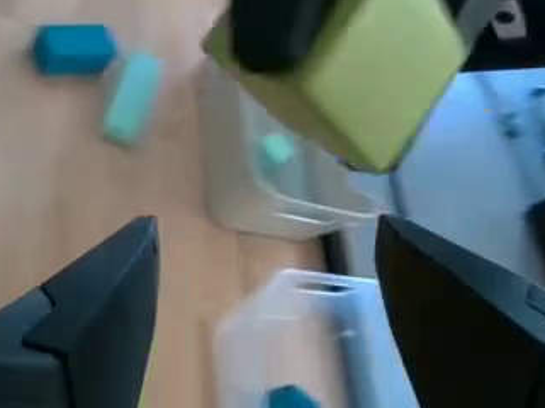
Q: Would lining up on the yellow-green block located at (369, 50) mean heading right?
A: Yes
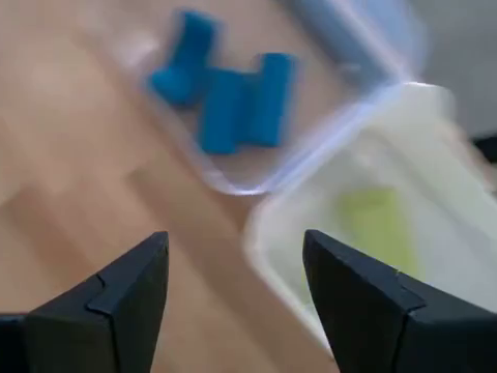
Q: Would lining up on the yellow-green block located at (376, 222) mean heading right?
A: Yes
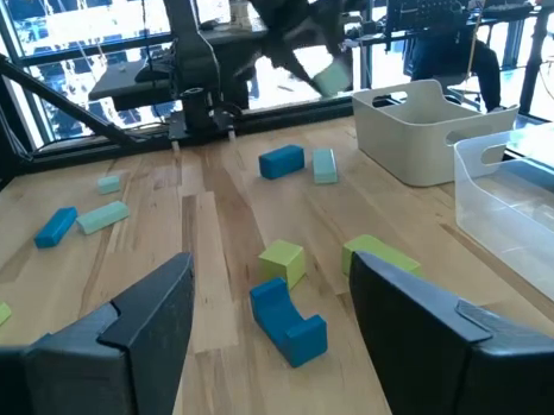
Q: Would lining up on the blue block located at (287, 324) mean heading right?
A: Yes
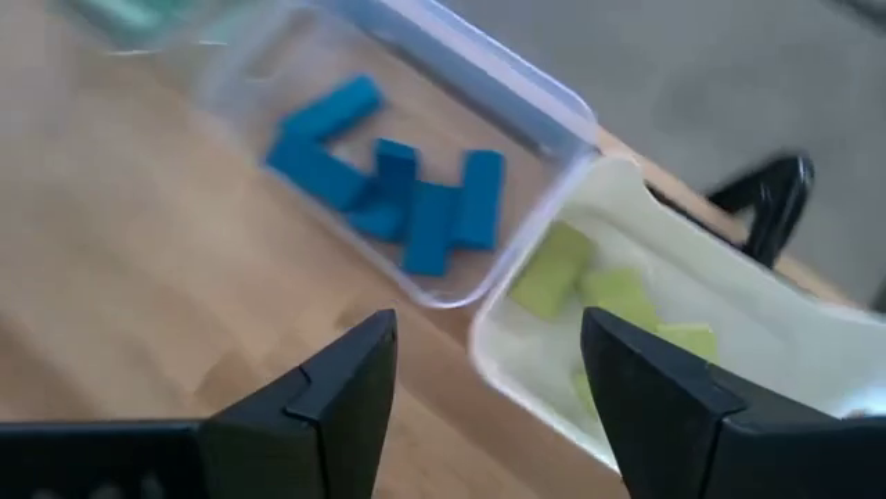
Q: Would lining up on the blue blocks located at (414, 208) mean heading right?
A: No
